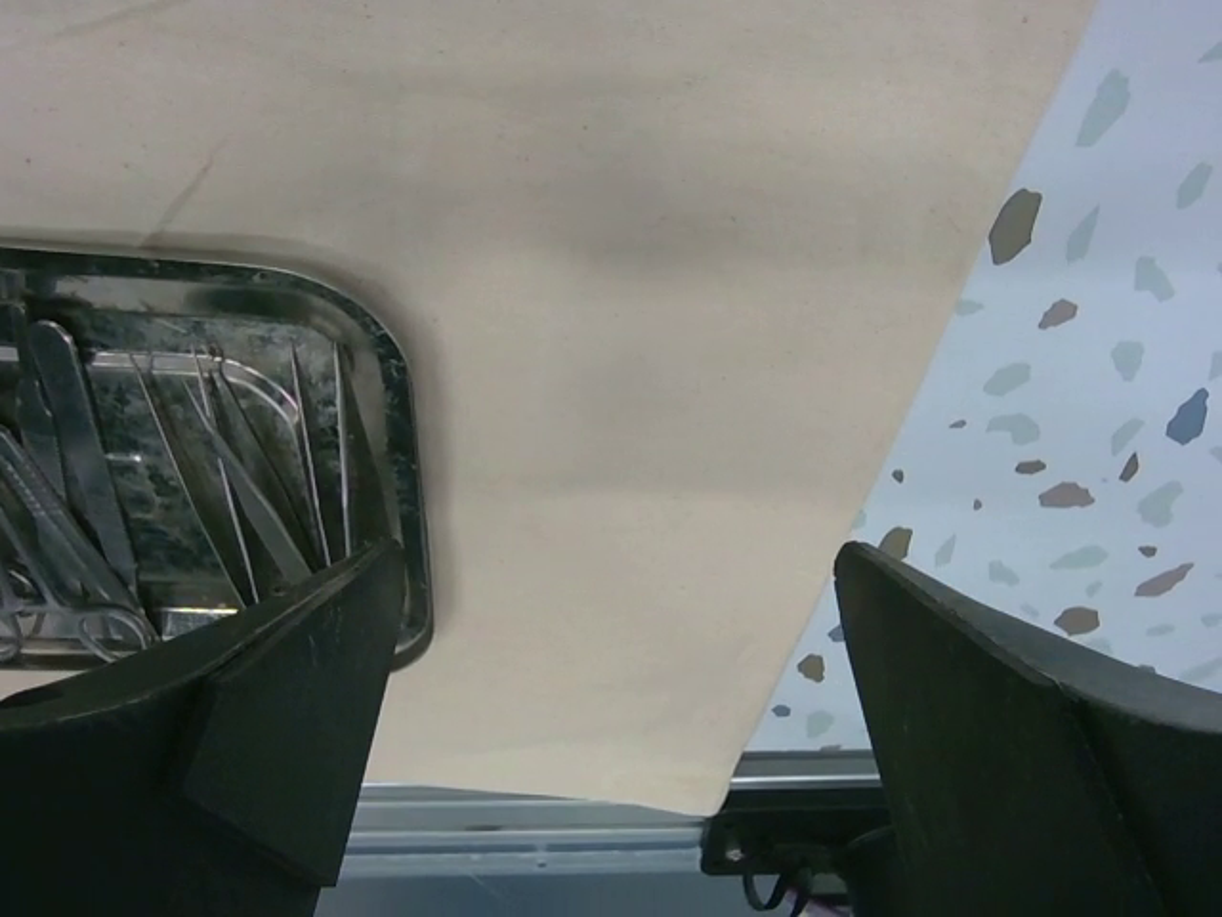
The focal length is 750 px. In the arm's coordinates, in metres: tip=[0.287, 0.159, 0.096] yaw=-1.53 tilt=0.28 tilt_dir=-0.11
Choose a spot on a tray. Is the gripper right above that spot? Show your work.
Tray: at (163, 316)
Where the gripper would land: (609, 367)
Error right in the image ≈ -0.121 m
Error up in the image ≈ 0.021 m
Image right, in the arm's axes = (cos(yaw), sin(yaw)) = (cos(-1.53), sin(-1.53)) = (0.041, -0.999)
Image up, in the arm's axes = (-sin(yaw), cos(yaw)) = (0.999, 0.041)
Move = error right × image right + error up × image up = -0.121 × (0.041, -0.999) + 0.021 × (0.999, 0.041) = (0.016, 0.122) m
Goal = tip + move = (0.287, 0.159) + (0.016, 0.122) = (0.303, 0.281) m
Length of the move = √(0.016² + 0.122²) = 0.123 m
Lined up (within 0.02 m)? 0.123 ≥ 0.02, so no
